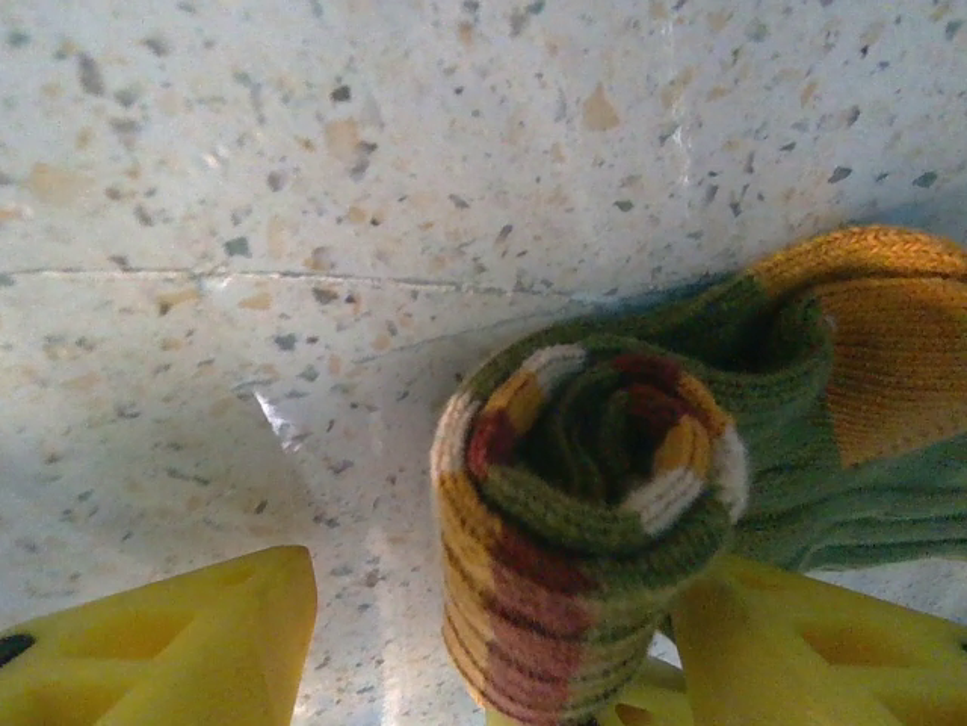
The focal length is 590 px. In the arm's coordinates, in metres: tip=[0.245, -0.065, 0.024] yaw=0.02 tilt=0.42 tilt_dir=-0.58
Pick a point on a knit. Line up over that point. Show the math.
Knit: pixel (771, 416)
Going straight down, the gripper lands at: (458, 496)
Offset right in the picture ≈ 0.047 m
Offset up in the picture ≈ 0.019 m
Picture right, in the arm's axes = (cos(yaw), sin(yaw)) = (cos(0.02), sin(0.02)) = (1.000, 0.020)
Picture up, in the arm's axes = (-sin(yaw), cos(yaw)) = (-0.020, 1.000)
Move = offset right × picture right + offset up × picture up = 0.047 × (1.000, 0.020) + 0.019 × (-0.020, 1.000) = (0.047, 0.020) m
New position = tip + move = (0.245, -0.065) + (0.047, 0.020) = (0.292, -0.045) m
Length of the move = √(0.047² + 0.020²) = 0.051 m
Lined up already (within 0.02 m)? 0.051 ≥ 0.02, so no
